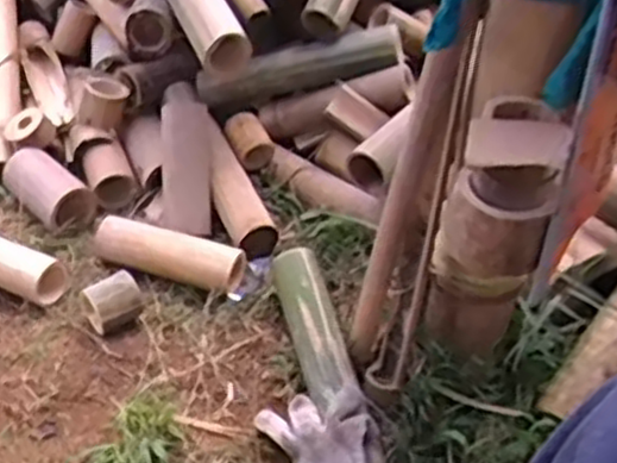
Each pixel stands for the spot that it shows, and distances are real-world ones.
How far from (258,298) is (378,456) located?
267mm

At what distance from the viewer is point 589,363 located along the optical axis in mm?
1018

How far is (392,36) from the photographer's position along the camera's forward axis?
3.884ft

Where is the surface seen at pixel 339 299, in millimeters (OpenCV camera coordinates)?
(36, 85, 1061)

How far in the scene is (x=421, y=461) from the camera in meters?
0.937

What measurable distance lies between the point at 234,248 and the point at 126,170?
23.7 centimetres

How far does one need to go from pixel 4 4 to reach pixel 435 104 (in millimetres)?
896

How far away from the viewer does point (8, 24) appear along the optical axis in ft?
4.454

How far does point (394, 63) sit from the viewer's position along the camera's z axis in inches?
46.74

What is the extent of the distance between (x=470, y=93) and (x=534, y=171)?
0.121 meters

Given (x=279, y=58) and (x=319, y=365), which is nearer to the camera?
(x=319, y=365)

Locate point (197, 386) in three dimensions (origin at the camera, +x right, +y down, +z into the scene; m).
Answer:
(-0.131, 0.183, 0.980)

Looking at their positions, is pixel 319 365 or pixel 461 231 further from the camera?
pixel 319 365

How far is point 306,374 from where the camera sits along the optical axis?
0.959 metres

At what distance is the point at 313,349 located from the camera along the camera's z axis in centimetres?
96.0

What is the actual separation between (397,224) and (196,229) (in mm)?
336

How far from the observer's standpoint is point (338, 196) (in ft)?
3.750

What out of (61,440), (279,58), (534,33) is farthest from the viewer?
(279,58)

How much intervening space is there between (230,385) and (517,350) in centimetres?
32.1

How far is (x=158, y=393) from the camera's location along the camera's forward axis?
960 millimetres

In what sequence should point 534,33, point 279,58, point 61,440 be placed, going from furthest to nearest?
point 279,58 > point 61,440 > point 534,33

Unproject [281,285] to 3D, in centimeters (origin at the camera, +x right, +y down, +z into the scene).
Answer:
(-3.6, 6.6, 103.9)
